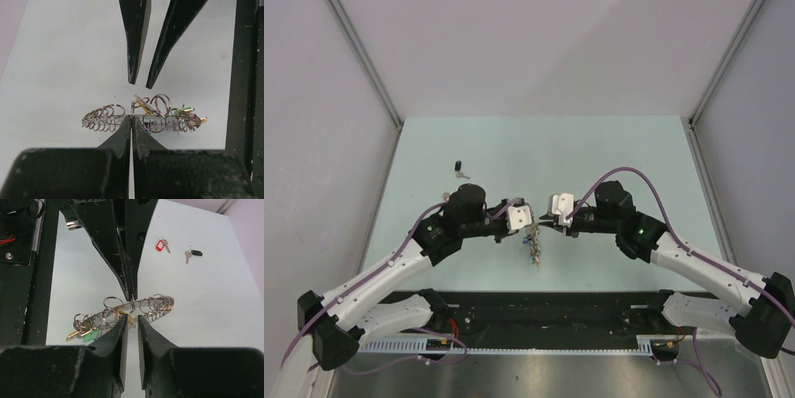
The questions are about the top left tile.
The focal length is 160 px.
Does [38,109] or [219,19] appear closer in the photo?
[219,19]

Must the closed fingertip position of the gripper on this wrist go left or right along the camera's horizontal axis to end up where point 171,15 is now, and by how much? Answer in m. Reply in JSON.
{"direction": "right", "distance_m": 0.022}

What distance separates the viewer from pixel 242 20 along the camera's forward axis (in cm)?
34.6

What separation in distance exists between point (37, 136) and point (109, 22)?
1.268 feet

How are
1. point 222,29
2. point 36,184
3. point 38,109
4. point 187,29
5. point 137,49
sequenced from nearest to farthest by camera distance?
point 36,184, point 137,49, point 222,29, point 187,29, point 38,109

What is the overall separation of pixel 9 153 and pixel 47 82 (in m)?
0.237

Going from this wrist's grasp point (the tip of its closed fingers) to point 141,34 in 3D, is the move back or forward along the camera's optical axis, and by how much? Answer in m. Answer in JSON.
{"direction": "back", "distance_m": 0.047}

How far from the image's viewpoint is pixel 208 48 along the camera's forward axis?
1.149ft

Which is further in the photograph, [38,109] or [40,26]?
[40,26]

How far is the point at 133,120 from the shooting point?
0.135 meters

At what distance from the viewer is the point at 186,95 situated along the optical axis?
1.127 feet

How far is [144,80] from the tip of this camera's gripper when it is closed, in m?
0.246

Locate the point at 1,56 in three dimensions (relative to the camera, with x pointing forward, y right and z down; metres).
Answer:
(0.551, -0.457, -0.153)

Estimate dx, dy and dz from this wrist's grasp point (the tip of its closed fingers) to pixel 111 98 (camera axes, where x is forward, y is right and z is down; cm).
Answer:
(25.4, -5.3, -2.4)

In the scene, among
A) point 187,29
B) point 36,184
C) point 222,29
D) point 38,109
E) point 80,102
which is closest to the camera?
point 36,184

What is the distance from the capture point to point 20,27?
59.9 cm

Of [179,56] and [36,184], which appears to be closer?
[36,184]

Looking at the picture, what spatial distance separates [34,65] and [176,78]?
0.459 metres

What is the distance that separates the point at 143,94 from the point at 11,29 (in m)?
0.555

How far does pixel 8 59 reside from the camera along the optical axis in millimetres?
574

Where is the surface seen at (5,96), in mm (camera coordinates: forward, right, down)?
(542, -436, -15)

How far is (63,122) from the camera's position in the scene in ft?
1.434

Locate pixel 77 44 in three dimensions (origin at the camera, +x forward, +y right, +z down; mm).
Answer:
(486, -169, -169)

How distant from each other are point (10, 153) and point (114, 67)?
0.402 metres

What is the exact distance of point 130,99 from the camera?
385 mm

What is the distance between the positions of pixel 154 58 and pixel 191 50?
289 mm

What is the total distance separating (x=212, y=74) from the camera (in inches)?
13.21
